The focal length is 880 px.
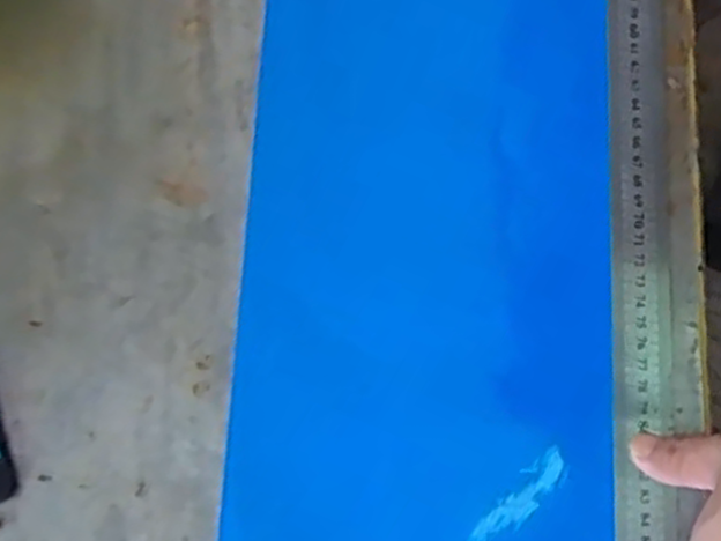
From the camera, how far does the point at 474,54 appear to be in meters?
0.609

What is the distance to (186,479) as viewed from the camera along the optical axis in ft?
1.464

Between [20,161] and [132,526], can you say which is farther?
[20,161]

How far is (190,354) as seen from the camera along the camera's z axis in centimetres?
45.7

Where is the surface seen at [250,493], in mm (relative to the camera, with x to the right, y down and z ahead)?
(-48, 106, 450)

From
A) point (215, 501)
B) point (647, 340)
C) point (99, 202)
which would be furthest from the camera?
point (99, 202)

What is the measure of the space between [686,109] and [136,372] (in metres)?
0.296

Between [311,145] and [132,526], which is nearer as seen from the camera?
[132,526]

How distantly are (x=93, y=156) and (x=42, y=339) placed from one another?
93mm

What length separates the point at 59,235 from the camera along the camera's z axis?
1.593 feet

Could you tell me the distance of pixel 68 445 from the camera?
0.464m

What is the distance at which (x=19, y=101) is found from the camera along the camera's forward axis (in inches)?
19.97

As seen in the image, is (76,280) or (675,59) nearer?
(675,59)

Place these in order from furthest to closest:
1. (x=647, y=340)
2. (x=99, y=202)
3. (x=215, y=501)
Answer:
(x=99, y=202) → (x=215, y=501) → (x=647, y=340)

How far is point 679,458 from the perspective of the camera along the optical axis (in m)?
0.358

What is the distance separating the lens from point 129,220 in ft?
1.567

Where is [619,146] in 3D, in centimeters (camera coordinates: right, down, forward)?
(12.8, -6.2, 41.9)

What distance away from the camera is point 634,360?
39.8 cm

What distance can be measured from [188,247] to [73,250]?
57 mm

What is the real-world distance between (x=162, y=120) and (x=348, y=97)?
10.4 centimetres

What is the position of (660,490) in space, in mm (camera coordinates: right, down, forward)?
(136, 101, 385)

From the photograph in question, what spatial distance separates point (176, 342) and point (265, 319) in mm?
42

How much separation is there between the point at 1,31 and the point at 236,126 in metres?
0.134
